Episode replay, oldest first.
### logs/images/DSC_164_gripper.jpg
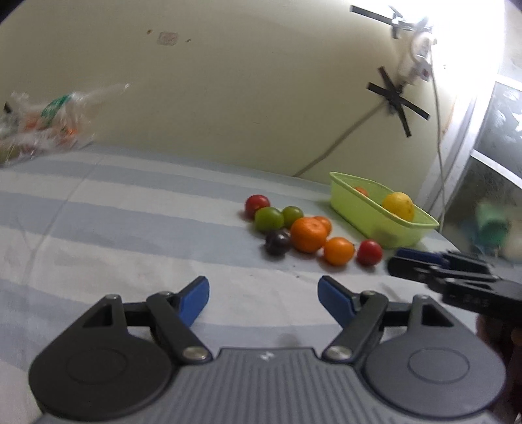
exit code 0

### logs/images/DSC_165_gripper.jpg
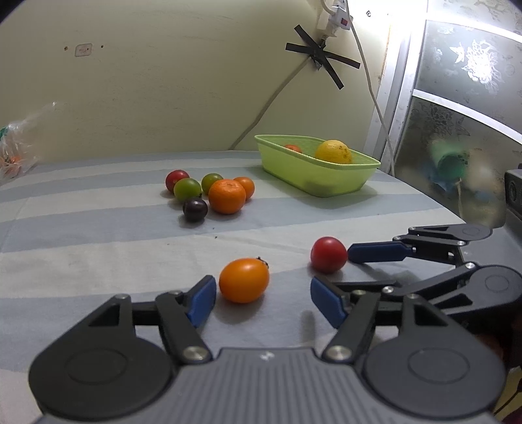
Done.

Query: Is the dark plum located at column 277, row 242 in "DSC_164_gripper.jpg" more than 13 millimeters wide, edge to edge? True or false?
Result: true
